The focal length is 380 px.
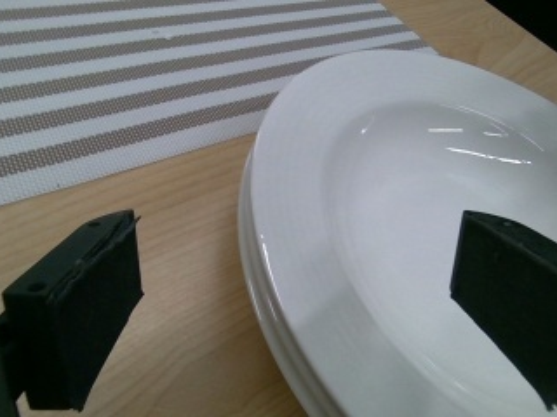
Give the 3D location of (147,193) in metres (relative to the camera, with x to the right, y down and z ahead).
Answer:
(-0.060, -0.007, 0.169)

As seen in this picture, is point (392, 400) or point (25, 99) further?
point (25, 99)

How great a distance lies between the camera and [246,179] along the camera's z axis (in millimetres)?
130

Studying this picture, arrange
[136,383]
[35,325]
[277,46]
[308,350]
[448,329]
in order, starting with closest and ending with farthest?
[35,325] → [308,350] → [136,383] → [448,329] → [277,46]

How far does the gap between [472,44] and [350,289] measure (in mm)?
344

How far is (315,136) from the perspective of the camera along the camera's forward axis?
147mm

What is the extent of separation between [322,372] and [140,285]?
0.169 ft

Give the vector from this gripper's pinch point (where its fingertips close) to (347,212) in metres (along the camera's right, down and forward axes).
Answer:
(0.023, -0.005, 0.047)

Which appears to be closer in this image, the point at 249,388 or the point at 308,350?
the point at 308,350

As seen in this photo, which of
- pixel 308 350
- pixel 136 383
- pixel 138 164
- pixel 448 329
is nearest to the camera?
pixel 308 350

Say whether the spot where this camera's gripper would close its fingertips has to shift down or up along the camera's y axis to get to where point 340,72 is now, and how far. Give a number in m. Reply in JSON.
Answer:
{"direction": "up", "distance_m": 0.068}

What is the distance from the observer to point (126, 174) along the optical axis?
6.73 inches

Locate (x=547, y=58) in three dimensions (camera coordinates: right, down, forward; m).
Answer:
(0.270, -0.151, 0.388)

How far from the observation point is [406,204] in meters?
0.18

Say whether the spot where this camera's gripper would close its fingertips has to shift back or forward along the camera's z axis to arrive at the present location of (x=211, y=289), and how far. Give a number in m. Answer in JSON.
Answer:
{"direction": "forward", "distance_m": 0.039}

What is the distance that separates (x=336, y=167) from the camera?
0.509 feet

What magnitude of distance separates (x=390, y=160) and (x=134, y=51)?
0.16 m

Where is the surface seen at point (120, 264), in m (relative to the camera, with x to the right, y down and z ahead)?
(-0.034, 0.012, 0.080)

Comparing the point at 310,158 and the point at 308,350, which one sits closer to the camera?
the point at 308,350

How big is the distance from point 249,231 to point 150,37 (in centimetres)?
17.7

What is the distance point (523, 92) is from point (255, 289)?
19.4cm

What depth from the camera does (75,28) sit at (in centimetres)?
21.8

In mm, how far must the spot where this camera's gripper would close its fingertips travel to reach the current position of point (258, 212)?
13

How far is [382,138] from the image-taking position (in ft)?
0.60

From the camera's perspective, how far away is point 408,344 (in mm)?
143

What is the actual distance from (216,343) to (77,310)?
0.08 m

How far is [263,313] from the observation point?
0.11m
